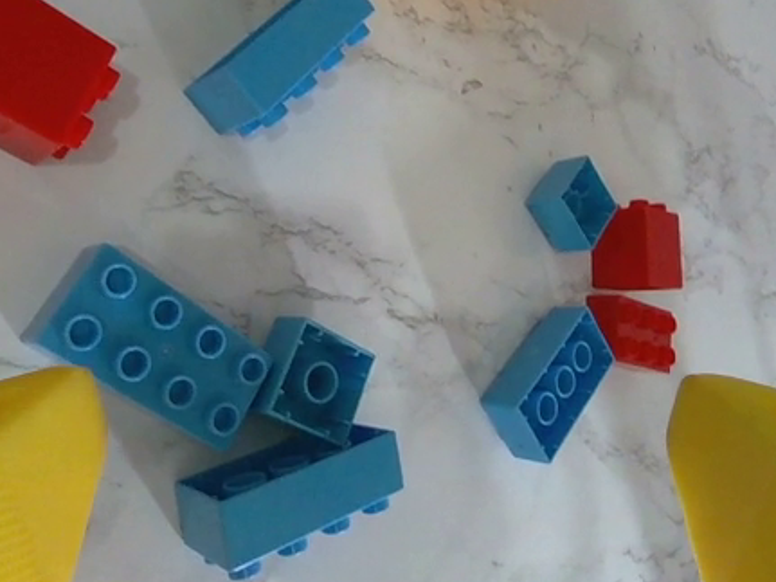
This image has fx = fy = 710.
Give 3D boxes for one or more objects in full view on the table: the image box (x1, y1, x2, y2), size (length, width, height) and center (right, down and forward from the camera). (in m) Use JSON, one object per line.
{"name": "blue toy brick", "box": [176, 425, 403, 580], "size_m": [0.063, 0.025, 0.032], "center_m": [-0.032, 0.061, 0.230]}
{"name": "blue toy brick", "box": [254, 317, 374, 443], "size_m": [0.036, 0.031, 0.023], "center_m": [-0.028, 0.028, 0.239]}

